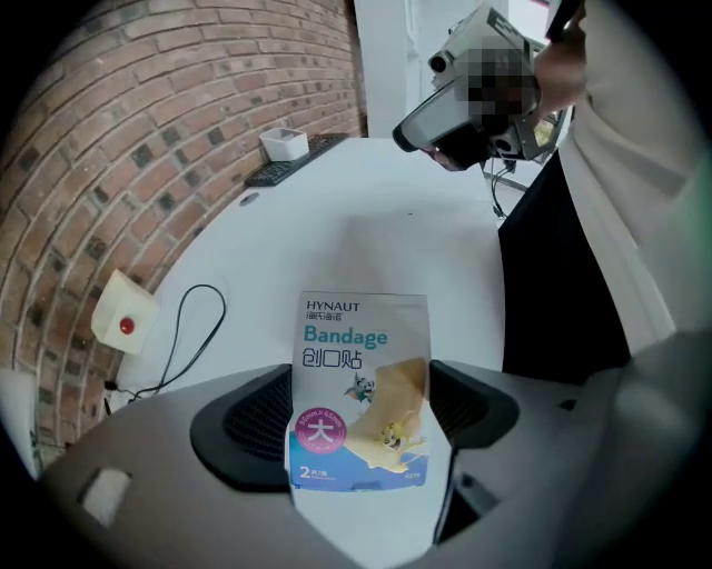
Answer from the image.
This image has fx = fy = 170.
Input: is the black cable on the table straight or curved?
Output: curved in a loop
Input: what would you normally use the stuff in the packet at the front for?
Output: it's normally used to cover and protect small cuts or scrapes.
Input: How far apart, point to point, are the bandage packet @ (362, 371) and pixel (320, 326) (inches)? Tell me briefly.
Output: Roughly 1.5 inches in a straight line.
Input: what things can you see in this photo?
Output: there's a bandage packet held in black gripper jaws, a white table, a brick wall, a black cable, a pale box with a red button, a white container and another gripper-like device held by someone.
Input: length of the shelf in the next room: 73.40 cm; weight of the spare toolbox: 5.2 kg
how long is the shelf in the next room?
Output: the shelf in the next room is 73.40 cm long.
